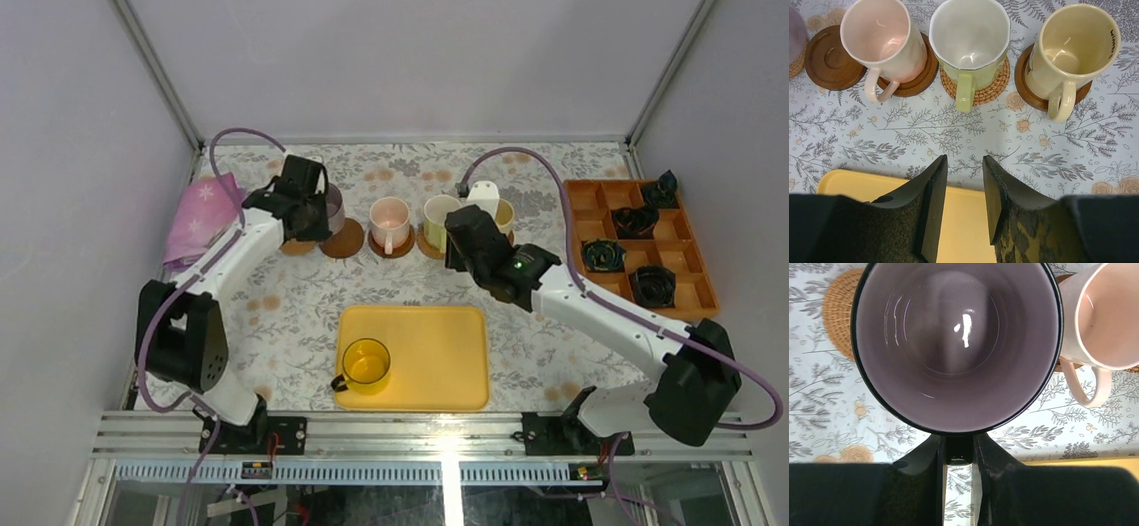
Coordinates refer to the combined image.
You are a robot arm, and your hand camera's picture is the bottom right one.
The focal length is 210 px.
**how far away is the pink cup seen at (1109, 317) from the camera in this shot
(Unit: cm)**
Around 22 centimetres.

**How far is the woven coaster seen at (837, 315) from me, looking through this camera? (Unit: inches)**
Around 9 inches.

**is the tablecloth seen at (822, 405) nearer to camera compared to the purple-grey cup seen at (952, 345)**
No.

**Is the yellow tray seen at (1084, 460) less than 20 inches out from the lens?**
Yes.

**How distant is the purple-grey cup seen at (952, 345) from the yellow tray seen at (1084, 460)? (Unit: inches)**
Around 11 inches.

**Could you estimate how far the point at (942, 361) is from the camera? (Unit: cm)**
Around 13 centimetres.

